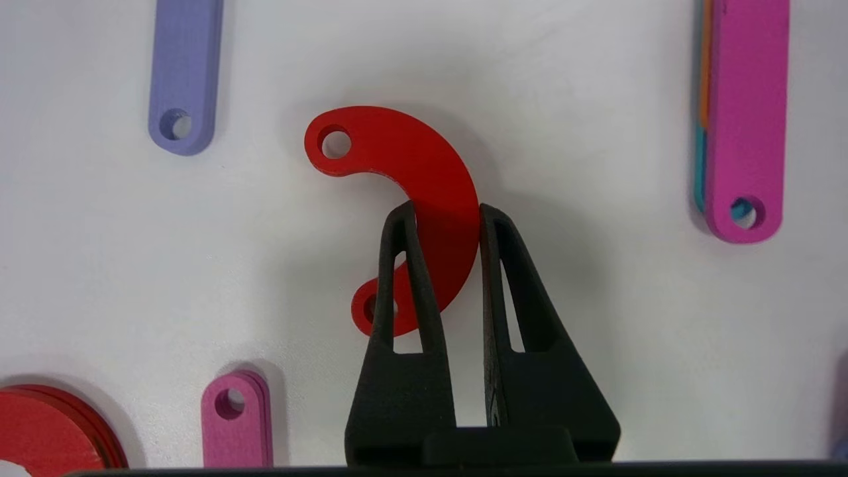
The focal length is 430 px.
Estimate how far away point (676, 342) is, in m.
0.127
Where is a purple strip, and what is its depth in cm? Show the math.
Pixel: (183, 73)
Endpoints: (151, 74), (218, 79)
Size in the image = sqrt((218 - 151)^2 + (79 - 74)^2) = 67 px
True size ≈ 2.0 cm
Distance = focal length * true size / size in the image = 430 * 2.0 / 67 = 12.8 cm
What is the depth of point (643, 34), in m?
0.134
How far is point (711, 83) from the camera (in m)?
0.126
